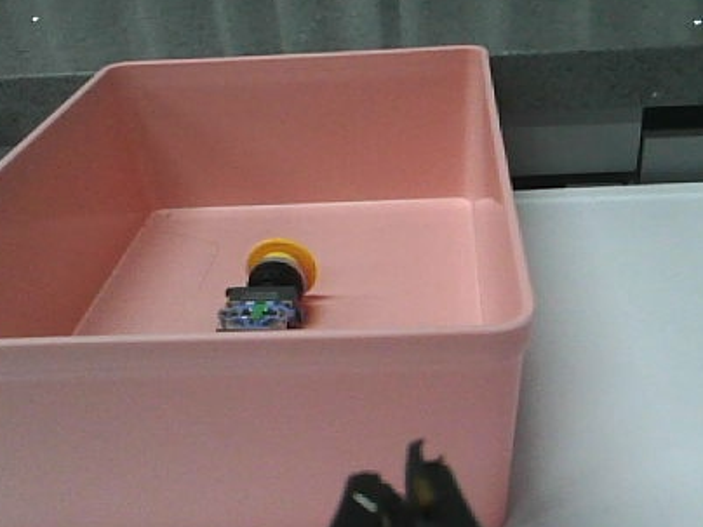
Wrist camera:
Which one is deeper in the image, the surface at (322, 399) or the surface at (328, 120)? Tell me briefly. Looks like the surface at (328, 120).
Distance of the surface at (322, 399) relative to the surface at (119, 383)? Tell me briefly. It's about 67 mm.
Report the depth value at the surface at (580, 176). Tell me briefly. About 594 mm.
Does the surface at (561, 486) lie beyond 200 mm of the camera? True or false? true
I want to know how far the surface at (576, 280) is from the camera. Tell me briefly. Close to 478 mm.
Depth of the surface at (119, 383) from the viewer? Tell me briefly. It's roughly 285 mm from the lens.
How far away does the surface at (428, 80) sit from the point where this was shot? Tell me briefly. Close to 539 mm.
